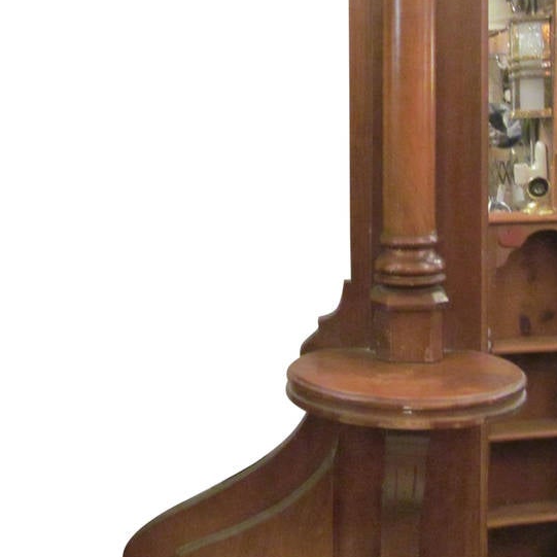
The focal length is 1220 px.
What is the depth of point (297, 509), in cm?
211.9
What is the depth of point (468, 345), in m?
2.129
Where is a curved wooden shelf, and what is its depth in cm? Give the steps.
Pixel: (405, 389)
Opposite edges: (287, 386), (525, 391)
Apparent size = √((525 - 287)² + (391 - 386)²) = 238 px
True size ≈ 37.4 cm
Distance = focal length × true size / apparent size = 1220 × 37.4 / 238 = 191.7 cm
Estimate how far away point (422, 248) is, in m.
2.034
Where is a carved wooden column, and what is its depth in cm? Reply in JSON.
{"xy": [411, 62], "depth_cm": 202.1}
